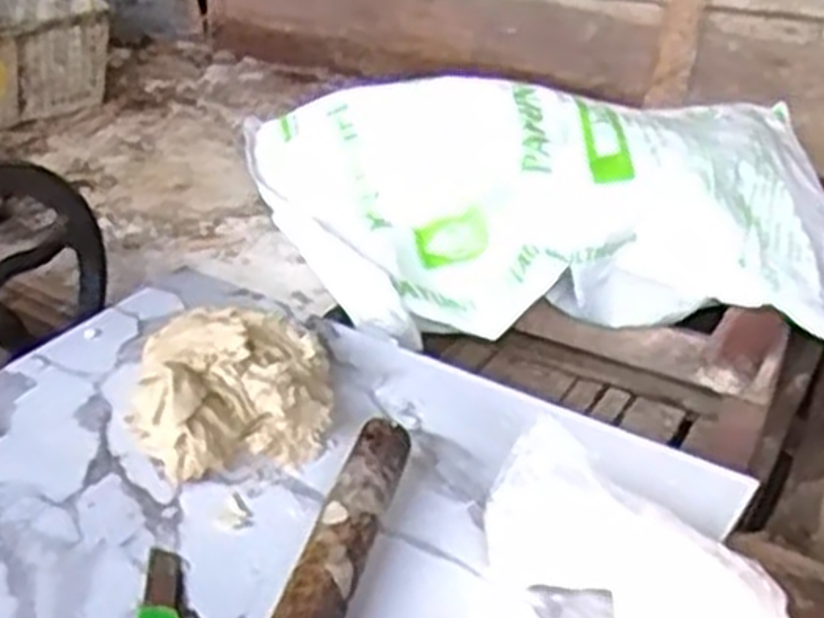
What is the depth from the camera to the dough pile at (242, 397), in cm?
77.4
